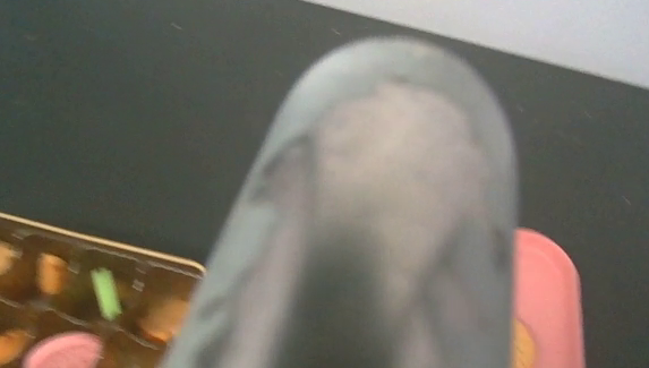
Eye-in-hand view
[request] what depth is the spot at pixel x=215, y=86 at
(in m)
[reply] approximately 0.478 m
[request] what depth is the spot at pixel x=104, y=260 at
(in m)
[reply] approximately 0.289 m
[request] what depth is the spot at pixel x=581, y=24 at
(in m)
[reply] approximately 0.510 m
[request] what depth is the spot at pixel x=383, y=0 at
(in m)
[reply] approximately 0.583 m
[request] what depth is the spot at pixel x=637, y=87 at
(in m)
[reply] approximately 0.494 m
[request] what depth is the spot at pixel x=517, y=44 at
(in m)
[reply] approximately 0.553 m
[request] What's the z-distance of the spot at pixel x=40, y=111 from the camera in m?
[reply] approximately 0.449 m
